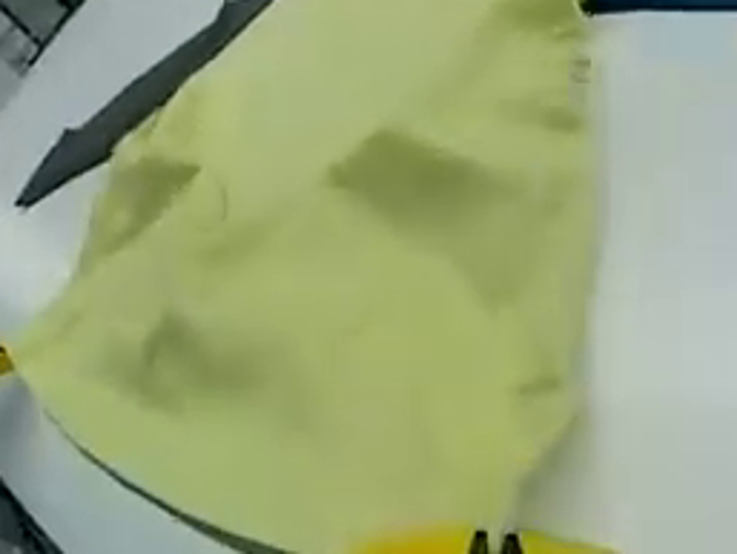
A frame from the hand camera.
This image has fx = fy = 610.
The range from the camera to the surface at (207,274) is 25cm.
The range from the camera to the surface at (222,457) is 19cm.
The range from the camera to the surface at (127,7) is 87cm.
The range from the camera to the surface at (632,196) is 16cm.
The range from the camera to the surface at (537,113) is 19cm.
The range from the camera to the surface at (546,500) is 13cm.
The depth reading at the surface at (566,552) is 9cm.
